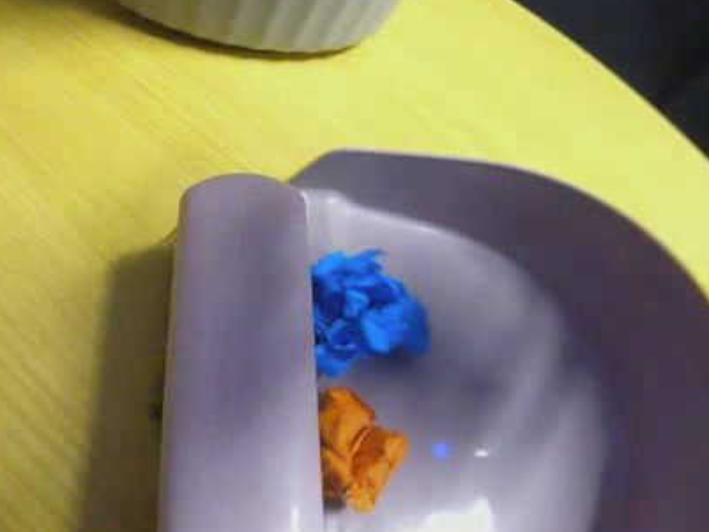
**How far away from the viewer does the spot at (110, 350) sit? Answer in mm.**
176

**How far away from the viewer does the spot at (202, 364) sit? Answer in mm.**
128

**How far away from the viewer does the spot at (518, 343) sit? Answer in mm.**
221

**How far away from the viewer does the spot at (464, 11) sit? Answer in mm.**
449

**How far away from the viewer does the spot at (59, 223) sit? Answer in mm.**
195

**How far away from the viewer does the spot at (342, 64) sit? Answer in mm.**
324

